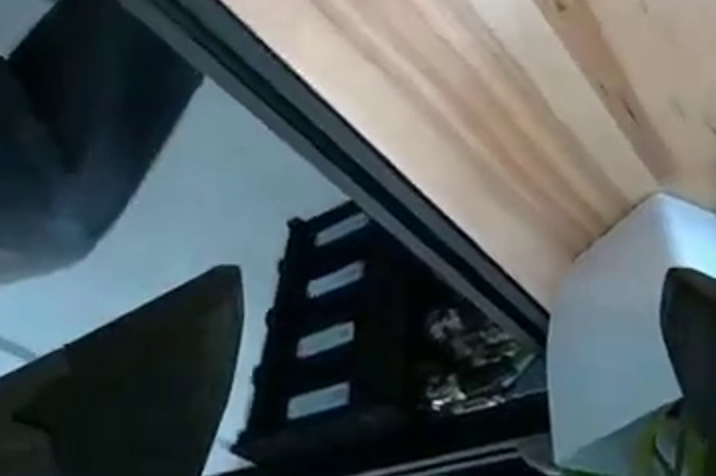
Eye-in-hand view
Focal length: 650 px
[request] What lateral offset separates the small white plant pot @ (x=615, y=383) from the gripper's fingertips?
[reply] 0.047 m right
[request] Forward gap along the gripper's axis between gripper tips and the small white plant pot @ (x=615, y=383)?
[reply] ~0.059 m
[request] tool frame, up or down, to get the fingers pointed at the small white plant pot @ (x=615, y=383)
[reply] down
